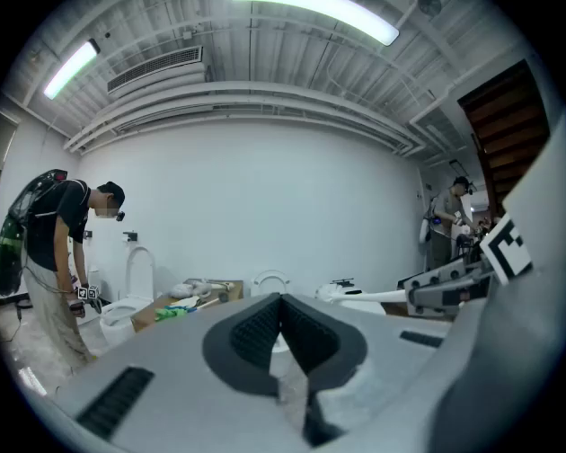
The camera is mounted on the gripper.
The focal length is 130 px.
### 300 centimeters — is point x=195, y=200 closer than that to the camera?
yes

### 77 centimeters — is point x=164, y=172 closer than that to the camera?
no

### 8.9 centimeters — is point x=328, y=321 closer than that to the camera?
yes

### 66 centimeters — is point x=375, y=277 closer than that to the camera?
no

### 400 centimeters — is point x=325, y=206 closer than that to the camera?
yes

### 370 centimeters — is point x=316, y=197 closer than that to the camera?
yes

